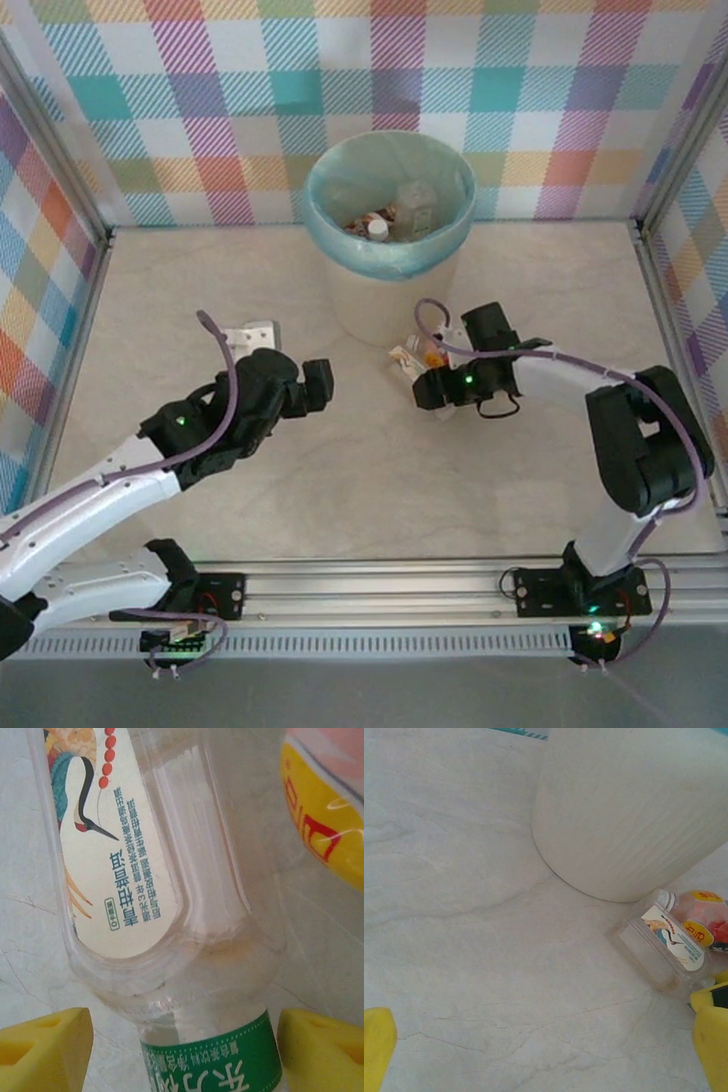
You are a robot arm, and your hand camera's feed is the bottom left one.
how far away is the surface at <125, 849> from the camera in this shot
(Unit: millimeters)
Close to 69 mm.
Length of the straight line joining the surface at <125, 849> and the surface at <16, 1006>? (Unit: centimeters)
It's about 15.5 cm.
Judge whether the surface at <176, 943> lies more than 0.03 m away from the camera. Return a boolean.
true
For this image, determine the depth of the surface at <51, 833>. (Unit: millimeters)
Close to 163 mm.
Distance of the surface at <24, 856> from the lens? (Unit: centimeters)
The camera is 17.2 cm from the surface at <24, 856>.
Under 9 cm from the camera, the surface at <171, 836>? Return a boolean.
true
